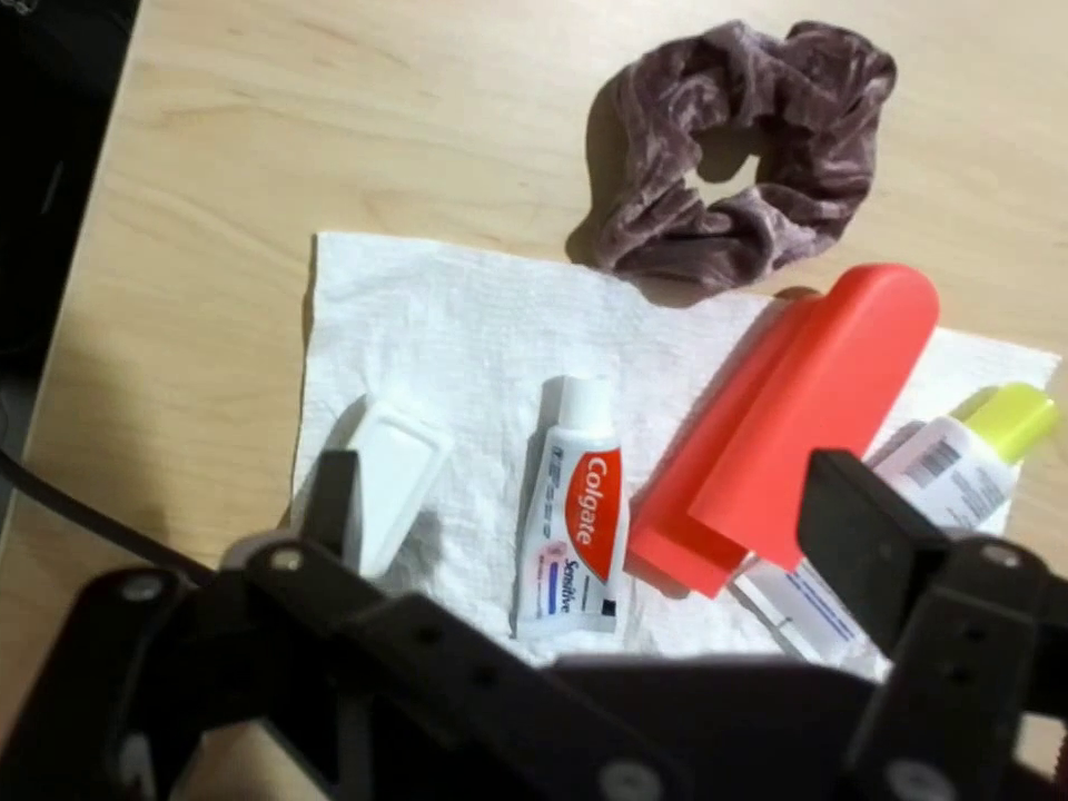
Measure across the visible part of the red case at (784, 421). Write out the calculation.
Real span ≈ 12.3 cm
Edges: (684, 587), (880, 265)
Apparent span = √((880 − 684)² + (587 − 265)²) = 377 px
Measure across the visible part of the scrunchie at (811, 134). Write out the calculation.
Real span ≈ 9.6 cm
Edges: (588, 128), (869, 192)
Apparent span = √((869 − 588)² + (192 − 128)²) = 288 px
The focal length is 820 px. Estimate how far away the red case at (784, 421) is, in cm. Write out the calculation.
Depth = focal length × real span / apparent span = 820 × 12.3 / 377 = 26.8 cm
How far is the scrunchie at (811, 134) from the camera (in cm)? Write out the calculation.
Depth = focal length × real span / apparent span = 820 × 9.6 / 288 = 27.3 cm
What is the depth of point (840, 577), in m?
0.146
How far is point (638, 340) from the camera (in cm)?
28.6
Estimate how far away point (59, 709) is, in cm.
8.6
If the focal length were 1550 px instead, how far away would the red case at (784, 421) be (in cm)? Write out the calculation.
Depth = focal length × real span / apparent span = 1550 × 12.3 / 377 = 50.6 cm
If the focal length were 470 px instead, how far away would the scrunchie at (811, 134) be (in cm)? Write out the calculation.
Depth = focal length × real span / apparent span = 470 × 9.6 / 288 = 15.7 cm
